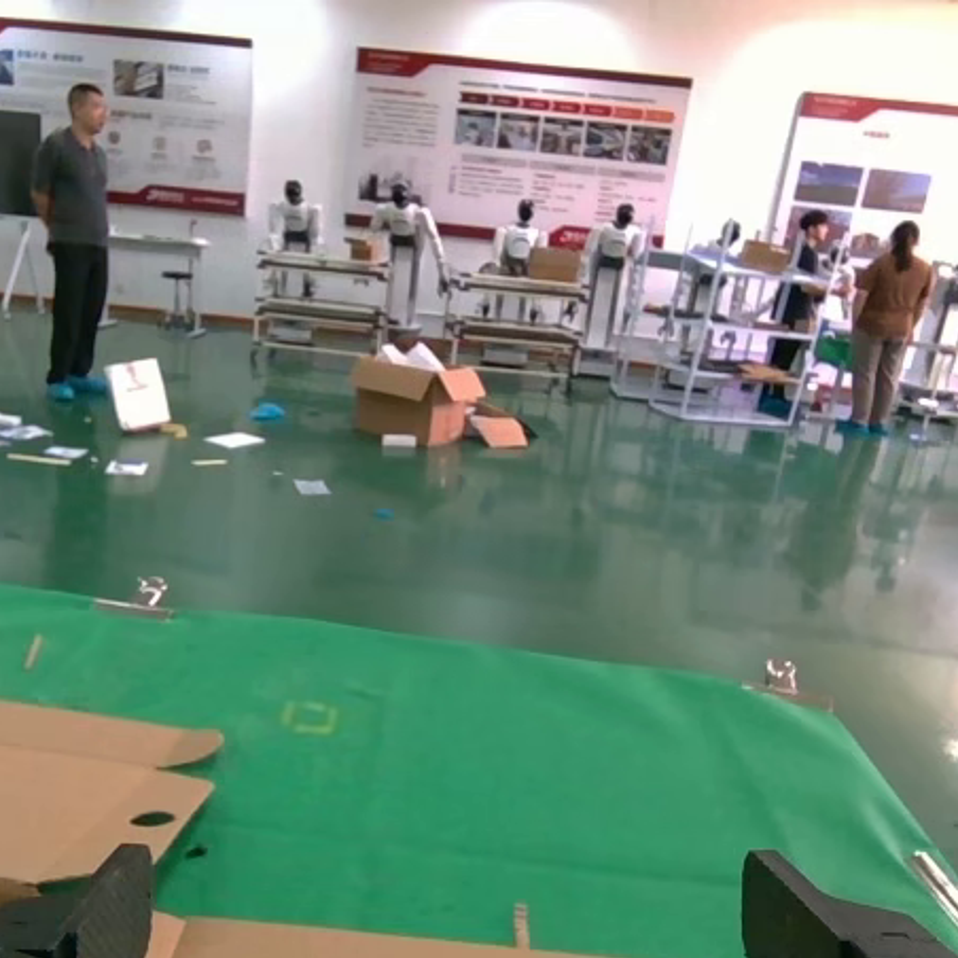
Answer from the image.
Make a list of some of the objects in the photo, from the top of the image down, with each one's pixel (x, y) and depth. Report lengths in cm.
1. white humanoid robot: [295, 223], 573.6 cm
2. white humanoid robot: [410, 225], 555.0 cm
3. white humanoid robot: [513, 244], 562.7 cm
4. white humanoid robot: [611, 249], 552.3 cm
5. open brown cardboard box: [391, 399], 409.4 cm

